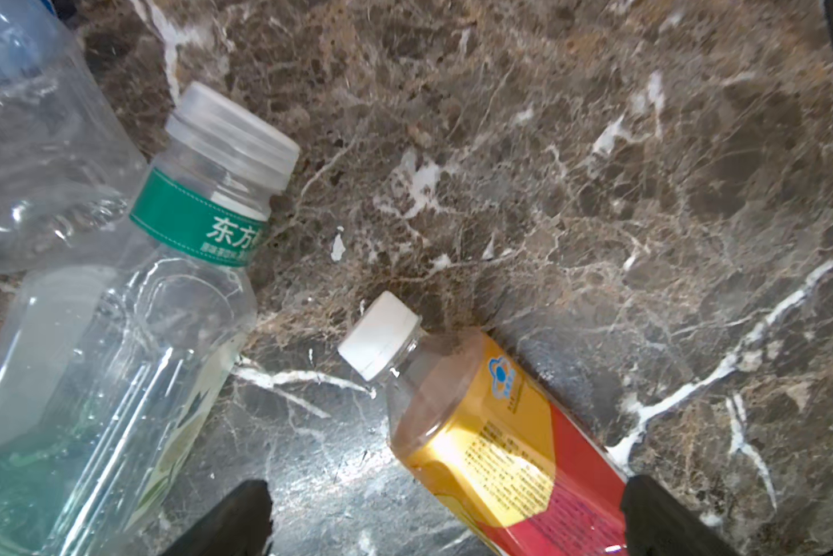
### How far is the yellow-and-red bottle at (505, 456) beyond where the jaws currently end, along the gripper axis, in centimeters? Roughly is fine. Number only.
3

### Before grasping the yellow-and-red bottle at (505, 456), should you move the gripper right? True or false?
true

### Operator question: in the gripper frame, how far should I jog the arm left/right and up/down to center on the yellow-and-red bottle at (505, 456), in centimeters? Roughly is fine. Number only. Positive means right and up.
(2, -2)

